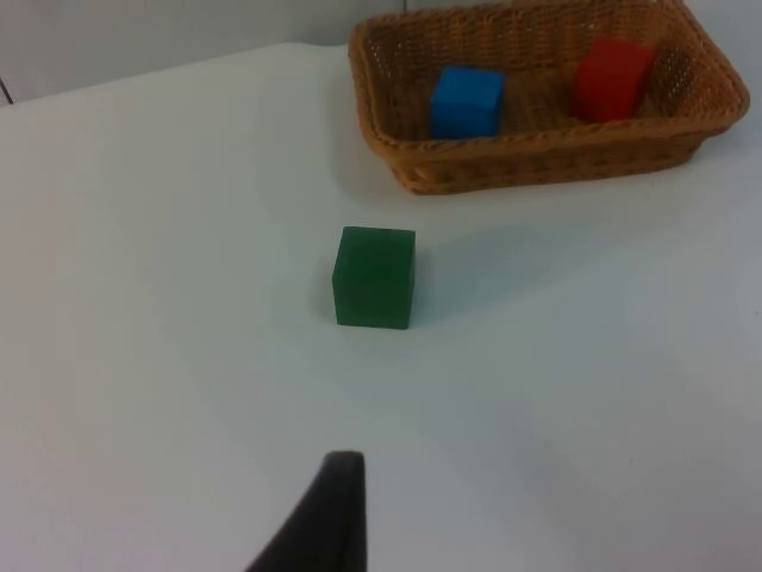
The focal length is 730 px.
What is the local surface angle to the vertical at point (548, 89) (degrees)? 90
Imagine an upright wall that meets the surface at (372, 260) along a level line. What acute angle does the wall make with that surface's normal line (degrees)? 2
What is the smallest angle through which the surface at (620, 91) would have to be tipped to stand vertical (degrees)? 0
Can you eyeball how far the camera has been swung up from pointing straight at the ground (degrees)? 41
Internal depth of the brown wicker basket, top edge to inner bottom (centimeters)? 5.4
